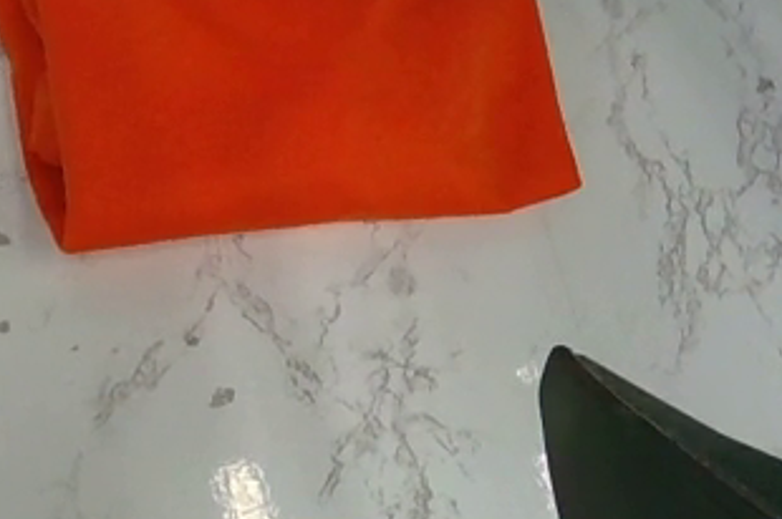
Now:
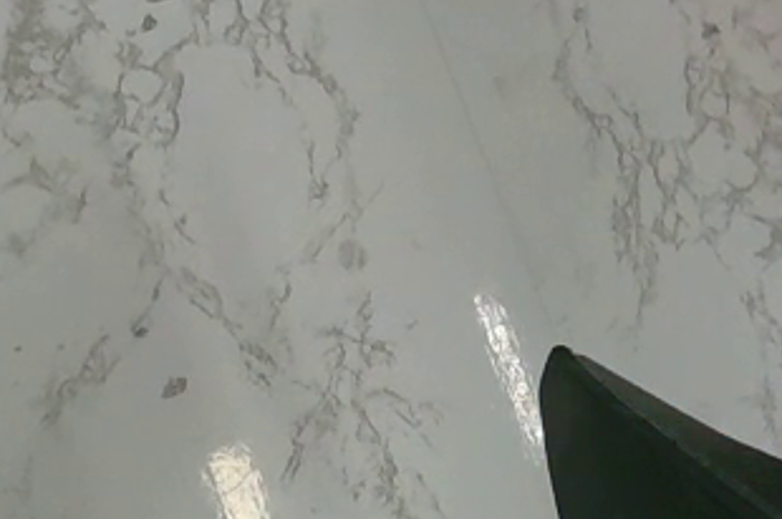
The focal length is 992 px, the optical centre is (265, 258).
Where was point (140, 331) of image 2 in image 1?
[192, 340]
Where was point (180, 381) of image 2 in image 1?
[228, 392]
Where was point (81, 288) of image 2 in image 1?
[139, 294]
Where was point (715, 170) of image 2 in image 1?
[761, 222]
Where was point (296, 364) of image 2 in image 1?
[341, 383]
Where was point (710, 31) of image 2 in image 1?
[764, 86]
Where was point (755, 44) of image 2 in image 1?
out of view
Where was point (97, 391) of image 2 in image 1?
[147, 396]
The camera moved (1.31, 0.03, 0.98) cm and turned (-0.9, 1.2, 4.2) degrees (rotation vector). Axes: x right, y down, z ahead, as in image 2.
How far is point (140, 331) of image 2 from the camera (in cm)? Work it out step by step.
Same point in image 1: (192, 340)
Lens distortion: small
With the camera's turn undone = (192, 340) rotated by (0.9, -1.2, -4.2) degrees = (177, 330)
Disparity in x = 177 − 140 = 37 px
Pixels from centre = 177 − 265 = -88 px
Depth = (focal length × move right − pixels from centre × move ahead) / disparity = (992 × 1.31 − (-88) × 0.98) / 37 = (1299.52 − (-86.24)) / 37 = 1385.76 / 37 = 37.5 cm
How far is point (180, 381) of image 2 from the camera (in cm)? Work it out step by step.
Same point in image 1: (228, 392)
Lens distortion: small
With the camera's turn undone = (228, 392) rotated by (0.9, -1.2, -4.2) degrees = (217, 379)
Disparity in x = 217 − 180 = 37 px
Pixels from centre = 217 − 265 = -48 px
Depth = (focal length × move right − pixels from centre × move ahead) / disparity = (992 × 1.31 − (-48) × 0.98) / 37 = (1299.52 − (-47.04)) / 37 = 1346.56 / 37 = 36.4 cm
